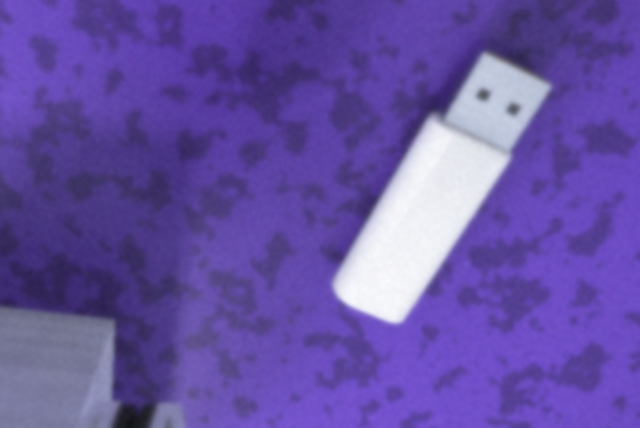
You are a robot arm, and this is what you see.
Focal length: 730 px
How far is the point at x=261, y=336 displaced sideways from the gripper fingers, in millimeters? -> 14 mm to the right
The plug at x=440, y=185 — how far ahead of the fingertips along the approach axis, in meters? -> 0.026 m
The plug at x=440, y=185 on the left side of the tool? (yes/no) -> no
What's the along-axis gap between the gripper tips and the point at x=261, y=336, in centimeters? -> 3.5 cm
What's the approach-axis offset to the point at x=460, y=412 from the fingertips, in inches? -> 1.4 in
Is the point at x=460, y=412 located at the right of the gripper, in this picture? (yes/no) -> yes
